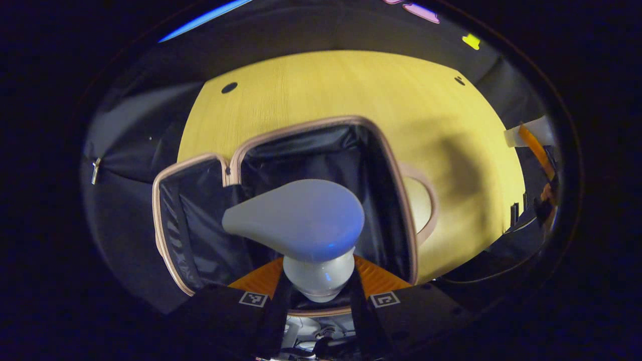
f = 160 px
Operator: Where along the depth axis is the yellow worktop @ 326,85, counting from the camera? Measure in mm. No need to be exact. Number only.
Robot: 313
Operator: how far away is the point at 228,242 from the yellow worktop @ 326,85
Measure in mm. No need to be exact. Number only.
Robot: 405
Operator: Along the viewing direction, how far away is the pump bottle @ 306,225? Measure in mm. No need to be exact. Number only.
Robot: 61
